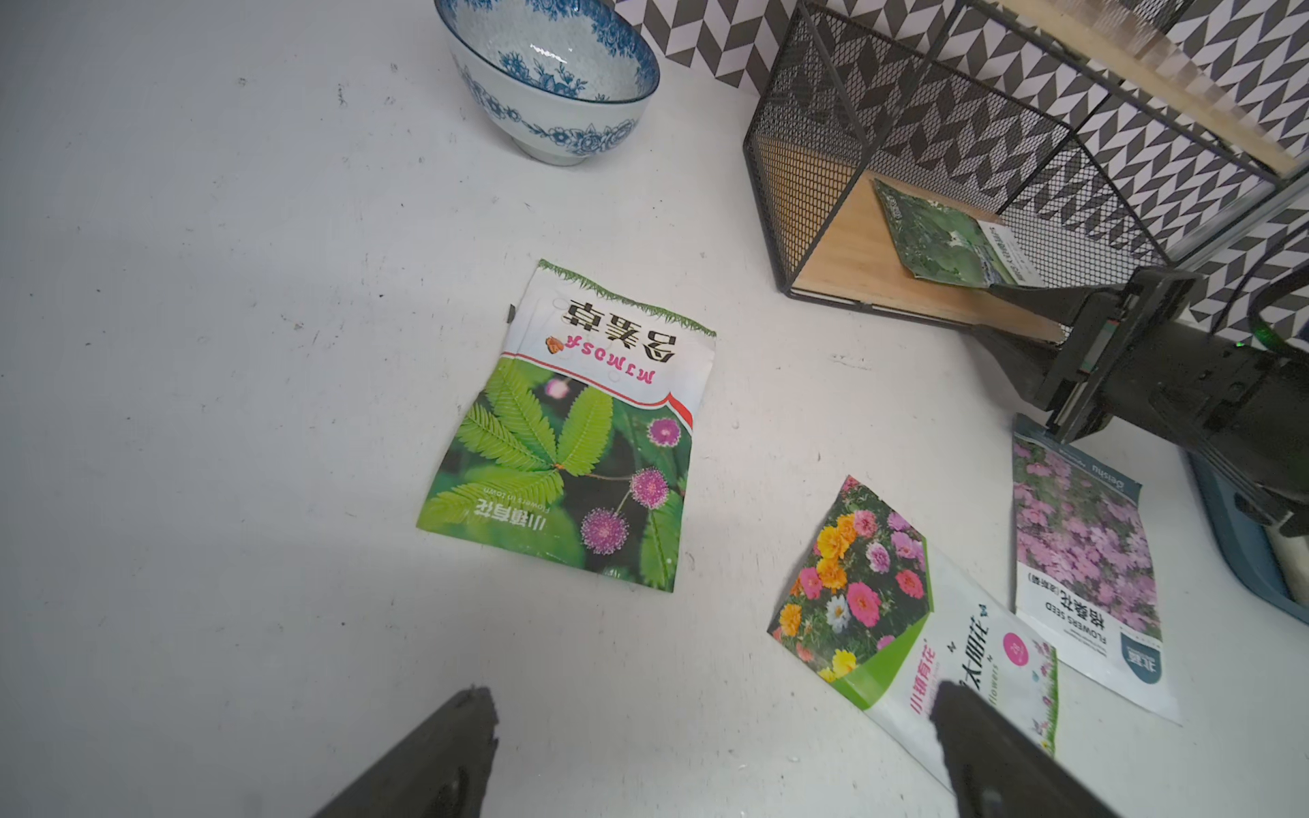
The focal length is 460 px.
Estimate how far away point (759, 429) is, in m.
0.26
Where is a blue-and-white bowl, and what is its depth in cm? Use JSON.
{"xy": [556, 63], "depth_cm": 29.9}
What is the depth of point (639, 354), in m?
0.25
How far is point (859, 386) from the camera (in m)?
0.31
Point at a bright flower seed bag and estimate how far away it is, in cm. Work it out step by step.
Location: (561, 475)
Opposite edges: (479, 394), (691, 447)
Apparent size = √((691 - 479)² + (447 - 394)²) = 219 px
Actual size ≈ 10.4 cm
Distance from the camera = focal length × actual size / apparent size = 460 × 10.4 / 219 = 21.8 cm
